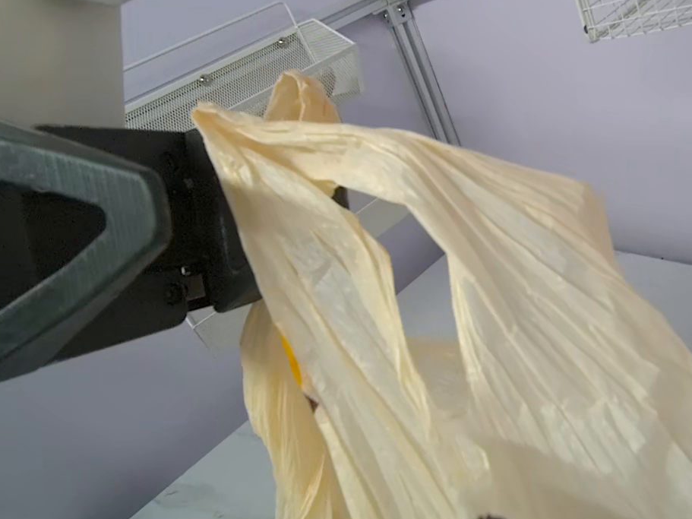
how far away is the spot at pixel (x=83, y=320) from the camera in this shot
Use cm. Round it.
14 cm
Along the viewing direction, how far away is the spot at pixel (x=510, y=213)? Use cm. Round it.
13 cm
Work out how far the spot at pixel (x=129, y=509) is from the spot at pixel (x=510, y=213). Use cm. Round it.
82 cm
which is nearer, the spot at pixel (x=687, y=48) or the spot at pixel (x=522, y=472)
The spot at pixel (x=522, y=472)
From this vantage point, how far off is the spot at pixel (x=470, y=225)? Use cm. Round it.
13 cm
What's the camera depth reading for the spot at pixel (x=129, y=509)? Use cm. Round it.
80 cm
